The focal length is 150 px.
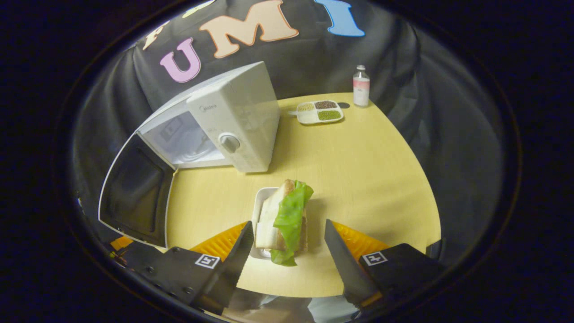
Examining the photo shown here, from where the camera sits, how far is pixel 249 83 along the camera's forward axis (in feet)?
0.817

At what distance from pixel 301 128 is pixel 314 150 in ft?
0.362

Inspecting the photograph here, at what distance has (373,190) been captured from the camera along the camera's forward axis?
0.835ft

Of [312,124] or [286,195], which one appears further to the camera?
[312,124]

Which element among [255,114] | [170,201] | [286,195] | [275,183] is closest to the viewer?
[286,195]

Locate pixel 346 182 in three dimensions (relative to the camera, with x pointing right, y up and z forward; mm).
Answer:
(123, -43, 283)

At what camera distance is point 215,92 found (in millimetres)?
167

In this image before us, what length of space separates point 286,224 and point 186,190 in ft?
1.310

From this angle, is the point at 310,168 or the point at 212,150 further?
the point at 212,150

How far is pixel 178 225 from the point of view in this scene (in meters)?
0.296

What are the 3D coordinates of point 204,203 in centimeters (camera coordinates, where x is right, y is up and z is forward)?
(-22.2, -11.8, 33.1)

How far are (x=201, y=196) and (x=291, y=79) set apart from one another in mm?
599

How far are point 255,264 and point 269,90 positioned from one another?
0.499m

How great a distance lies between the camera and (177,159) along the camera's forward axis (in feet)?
1.385

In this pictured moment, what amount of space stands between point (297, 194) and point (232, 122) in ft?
0.535

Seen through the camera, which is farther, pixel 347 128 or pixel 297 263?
pixel 347 128

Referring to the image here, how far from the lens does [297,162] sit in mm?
348

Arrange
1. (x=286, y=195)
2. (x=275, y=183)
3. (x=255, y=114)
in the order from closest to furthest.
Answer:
(x=286, y=195)
(x=255, y=114)
(x=275, y=183)

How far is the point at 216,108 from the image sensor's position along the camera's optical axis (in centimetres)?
19.2

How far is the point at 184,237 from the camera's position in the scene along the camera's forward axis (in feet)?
0.875

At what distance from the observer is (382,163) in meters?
0.286

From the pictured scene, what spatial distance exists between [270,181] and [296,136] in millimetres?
168

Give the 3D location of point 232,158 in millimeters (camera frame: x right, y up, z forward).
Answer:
(-120, 15, 304)
